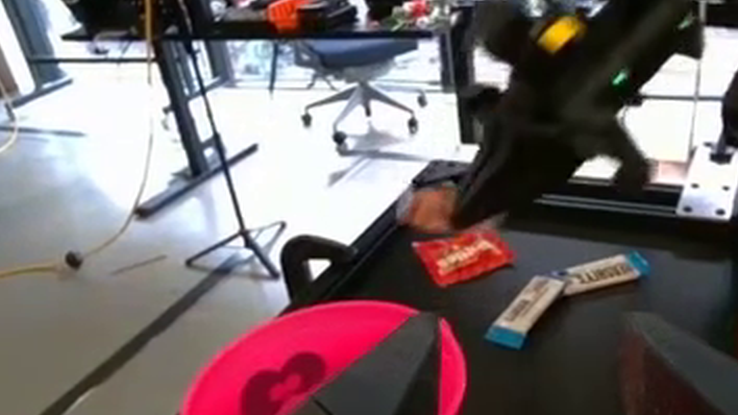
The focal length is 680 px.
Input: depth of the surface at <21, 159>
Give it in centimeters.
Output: roughly 378.9cm
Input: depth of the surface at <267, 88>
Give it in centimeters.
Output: roughly 411.2cm
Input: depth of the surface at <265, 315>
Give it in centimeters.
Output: roughly 216.2cm
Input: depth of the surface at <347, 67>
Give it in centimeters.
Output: roughly 320.7cm
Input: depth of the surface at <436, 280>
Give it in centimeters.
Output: roughly 62.3cm
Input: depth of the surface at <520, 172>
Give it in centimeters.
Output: roughly 41.1cm
